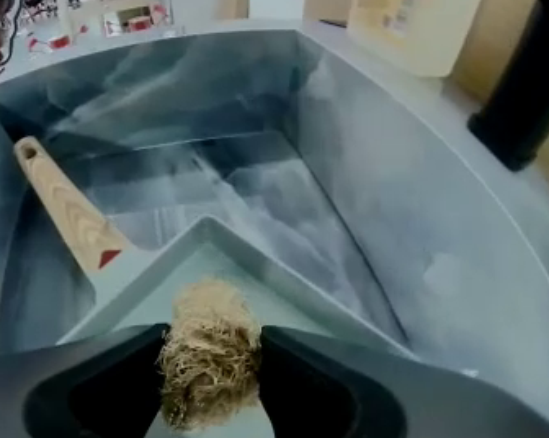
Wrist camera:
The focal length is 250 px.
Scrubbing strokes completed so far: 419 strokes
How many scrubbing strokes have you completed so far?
I have completed 419 scrubbing strokes so far.
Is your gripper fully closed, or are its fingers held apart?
Held apart, around an object
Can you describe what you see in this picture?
Black gripper fingers are on either side of a tan, fibrous scrubber above a pale green square pan with a wooden handle, which sits in a grey basin.
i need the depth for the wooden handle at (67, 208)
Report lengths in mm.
Around 141mm.
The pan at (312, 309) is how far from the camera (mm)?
Around 182mm.
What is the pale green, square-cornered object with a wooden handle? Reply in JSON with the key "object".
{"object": "pan"}
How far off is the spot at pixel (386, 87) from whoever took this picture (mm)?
Around 164mm.
